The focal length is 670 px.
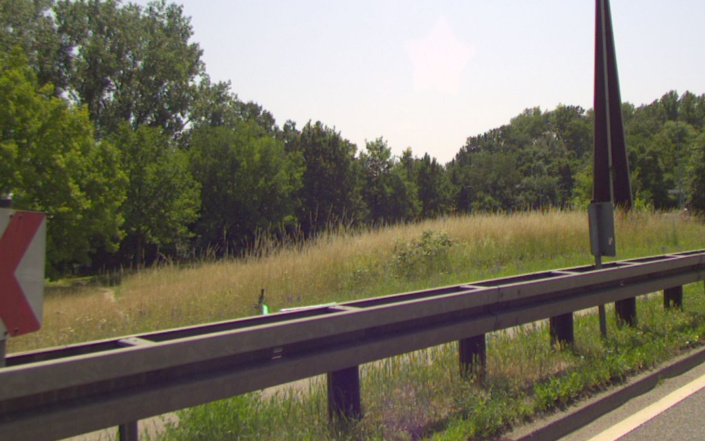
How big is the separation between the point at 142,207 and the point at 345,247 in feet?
142

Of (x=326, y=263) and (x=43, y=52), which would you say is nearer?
(x=326, y=263)

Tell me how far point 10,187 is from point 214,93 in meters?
43.1

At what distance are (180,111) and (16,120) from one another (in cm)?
3620

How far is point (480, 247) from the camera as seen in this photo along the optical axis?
16127 millimetres

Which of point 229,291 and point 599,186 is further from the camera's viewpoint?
point 599,186

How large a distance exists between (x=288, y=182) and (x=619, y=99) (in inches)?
1479

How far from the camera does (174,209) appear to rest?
168ft

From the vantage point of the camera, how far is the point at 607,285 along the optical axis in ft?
19.2

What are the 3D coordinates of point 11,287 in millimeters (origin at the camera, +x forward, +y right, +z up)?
(44716, -22235, -4144)

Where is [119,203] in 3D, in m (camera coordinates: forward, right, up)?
(51.38, -17.63, 1.32)

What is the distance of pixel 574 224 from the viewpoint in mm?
18679

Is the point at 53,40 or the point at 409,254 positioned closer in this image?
the point at 409,254

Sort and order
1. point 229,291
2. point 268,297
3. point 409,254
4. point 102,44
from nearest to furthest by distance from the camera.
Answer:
point 268,297 < point 229,291 < point 409,254 < point 102,44

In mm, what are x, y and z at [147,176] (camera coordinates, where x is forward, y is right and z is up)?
(54984, -16707, 3479)

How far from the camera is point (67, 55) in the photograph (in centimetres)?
7362

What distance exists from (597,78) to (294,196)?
47.1 m

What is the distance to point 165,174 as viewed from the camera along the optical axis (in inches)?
2055

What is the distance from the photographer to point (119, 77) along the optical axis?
7993 centimetres

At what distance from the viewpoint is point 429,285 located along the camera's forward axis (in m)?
11.8

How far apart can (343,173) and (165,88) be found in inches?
933

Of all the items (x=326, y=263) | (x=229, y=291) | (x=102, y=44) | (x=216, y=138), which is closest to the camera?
(x=229, y=291)

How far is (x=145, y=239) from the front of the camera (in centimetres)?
5683
